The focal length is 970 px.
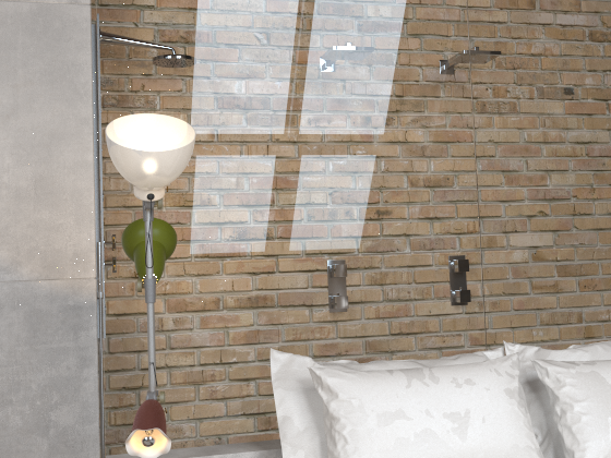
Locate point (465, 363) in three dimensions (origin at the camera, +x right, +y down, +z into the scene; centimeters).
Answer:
(56, 47, 336)

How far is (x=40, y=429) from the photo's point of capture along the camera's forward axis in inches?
153

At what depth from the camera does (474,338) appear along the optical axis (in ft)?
12.0

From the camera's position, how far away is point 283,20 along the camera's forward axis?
3.58 meters

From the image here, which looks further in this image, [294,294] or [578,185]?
[578,185]

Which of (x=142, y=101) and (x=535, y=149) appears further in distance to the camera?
(x=535, y=149)

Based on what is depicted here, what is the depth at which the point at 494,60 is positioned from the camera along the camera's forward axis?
3.77 metres

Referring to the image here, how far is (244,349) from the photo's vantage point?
3464 mm

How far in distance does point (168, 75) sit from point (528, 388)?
1685 mm

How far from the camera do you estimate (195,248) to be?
3447mm

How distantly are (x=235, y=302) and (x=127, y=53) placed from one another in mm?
955

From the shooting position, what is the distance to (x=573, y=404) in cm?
314

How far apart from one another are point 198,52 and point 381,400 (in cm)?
141

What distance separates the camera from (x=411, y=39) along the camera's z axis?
3693 mm

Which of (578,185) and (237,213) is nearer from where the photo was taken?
(237,213)

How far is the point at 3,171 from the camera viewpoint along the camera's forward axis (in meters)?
3.93

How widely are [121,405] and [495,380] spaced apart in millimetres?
1263

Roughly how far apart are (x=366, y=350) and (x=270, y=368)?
1.19 ft

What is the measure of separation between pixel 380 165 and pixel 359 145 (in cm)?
11

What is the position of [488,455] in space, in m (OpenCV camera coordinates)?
(0.56, 0.70, 2.97)

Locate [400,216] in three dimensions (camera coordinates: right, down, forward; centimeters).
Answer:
(36, -5, 363)
